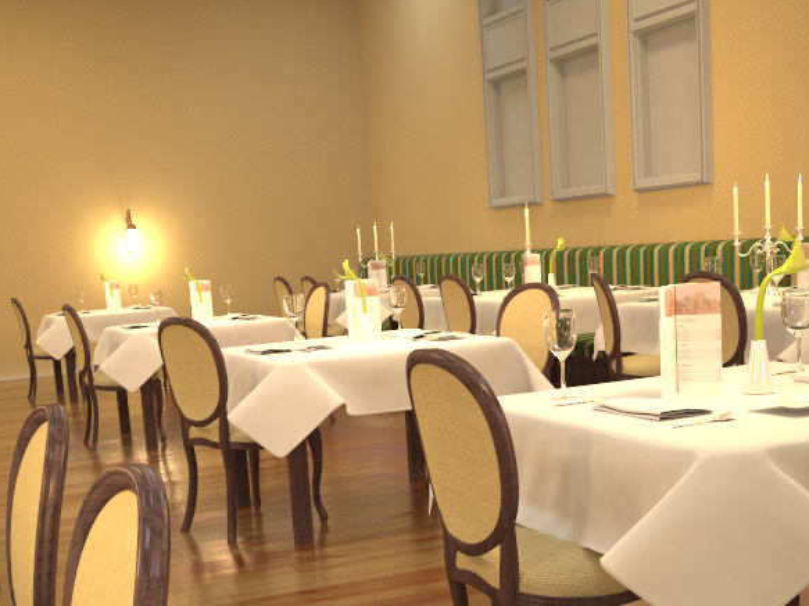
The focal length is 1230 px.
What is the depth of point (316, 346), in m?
5.351
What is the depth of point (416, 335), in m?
5.566
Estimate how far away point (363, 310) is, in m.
5.580
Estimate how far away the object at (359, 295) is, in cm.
548.2
